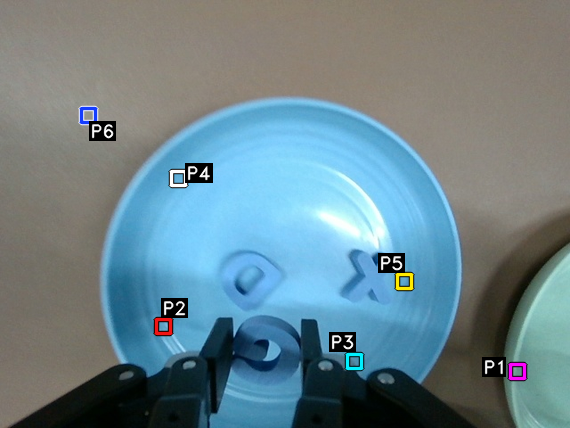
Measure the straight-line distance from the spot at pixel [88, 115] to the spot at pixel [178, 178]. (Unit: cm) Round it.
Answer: 6 cm.
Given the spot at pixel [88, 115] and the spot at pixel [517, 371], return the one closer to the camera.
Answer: The spot at pixel [88, 115].
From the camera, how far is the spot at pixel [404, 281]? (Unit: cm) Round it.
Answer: 21 cm.
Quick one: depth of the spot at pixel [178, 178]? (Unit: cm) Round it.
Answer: 19 cm.
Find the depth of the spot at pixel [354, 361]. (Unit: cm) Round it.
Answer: 21 cm.
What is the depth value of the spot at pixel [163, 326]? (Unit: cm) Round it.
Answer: 19 cm.
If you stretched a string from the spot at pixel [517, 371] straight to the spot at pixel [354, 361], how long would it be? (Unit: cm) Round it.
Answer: 12 cm.
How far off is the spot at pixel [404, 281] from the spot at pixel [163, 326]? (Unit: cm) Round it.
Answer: 15 cm.
